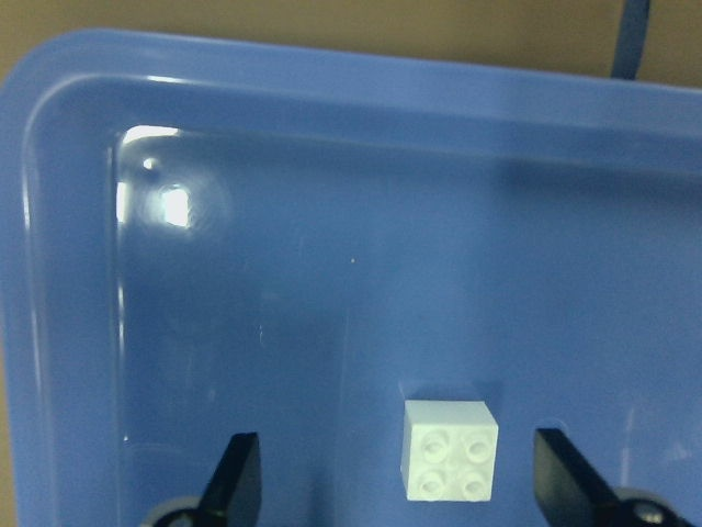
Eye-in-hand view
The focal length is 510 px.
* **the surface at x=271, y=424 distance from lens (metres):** 0.202
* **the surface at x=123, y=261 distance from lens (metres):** 0.185
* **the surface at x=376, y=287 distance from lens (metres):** 0.191
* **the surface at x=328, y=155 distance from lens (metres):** 0.180
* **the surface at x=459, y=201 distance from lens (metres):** 0.185
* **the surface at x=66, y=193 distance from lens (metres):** 0.161
